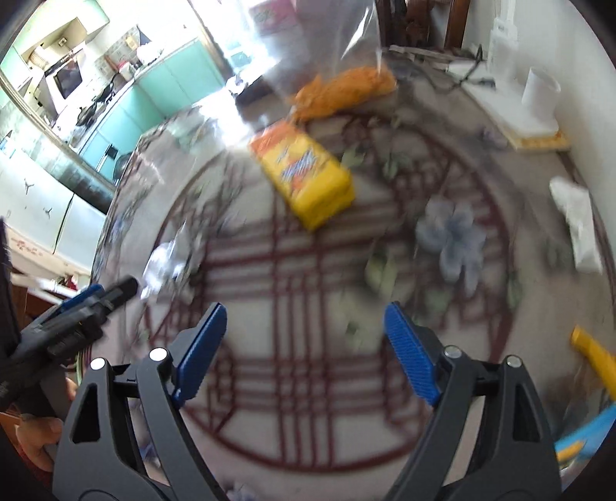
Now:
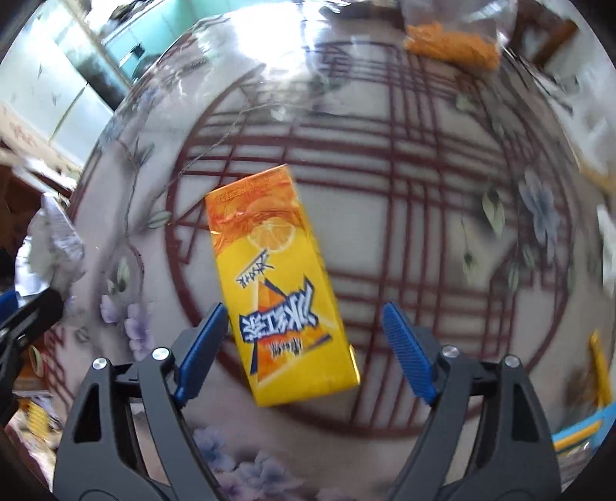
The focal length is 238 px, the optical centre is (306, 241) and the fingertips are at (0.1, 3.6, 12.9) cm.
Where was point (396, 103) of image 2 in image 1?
[278, 197]
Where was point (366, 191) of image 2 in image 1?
[257, 296]
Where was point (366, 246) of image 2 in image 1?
[261, 339]
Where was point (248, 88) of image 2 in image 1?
[176, 219]
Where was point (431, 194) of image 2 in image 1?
[310, 282]
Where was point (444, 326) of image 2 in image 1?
[336, 390]
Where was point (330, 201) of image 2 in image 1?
[235, 309]
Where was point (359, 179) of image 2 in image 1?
[251, 287]
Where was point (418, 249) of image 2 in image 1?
[301, 334]
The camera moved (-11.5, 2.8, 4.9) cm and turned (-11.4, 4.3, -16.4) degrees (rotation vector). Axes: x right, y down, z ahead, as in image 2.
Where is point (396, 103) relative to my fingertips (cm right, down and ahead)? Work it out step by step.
In image 1: (278, 197)
Lens distortion: too large to triangulate
Depth by eye ≈ 19.3 cm
Right of the camera ≈ 8.8 cm
Down from the camera ≈ -13.6 cm
From the fingertips = (right, down, depth) - fingertips = (8.8, -13.6, 19.3) - (0.1, 3.6, 12.9) = (8.7, -17.2, 6.4) cm
Is that point where the fingertips would close? no
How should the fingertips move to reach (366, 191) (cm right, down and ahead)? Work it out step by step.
In image 1: (257, 296)
Lens distortion: small
Corrected for the turn = (257, 296) rotated by (11.4, -4.3, 16.4) degrees = (232, 230)
Parallax in x = 232 - 366 = -134 px
Pixels from centre = 232 - 306 = -74 px
Depth = (focal length · move right - pixels from centre · move ahead) / parallax = (238 · (-11.5) - (-74) · 4.9) / (-134) = (-2737 - (-362.6)) / (-134) = -2374.4 / (-134) = 17.7 cm
Right of the camera ≈ 4.6 cm
Down from the camera ≈ -3.9 cm
From the fingertips = (right, down, depth) - fingertips = (4.6, -3.9, 17.7) - (0.1, 3.6, 12.9) = (4.5, -7.5, 4.8) cm
Is that point where the fingertips would close? no
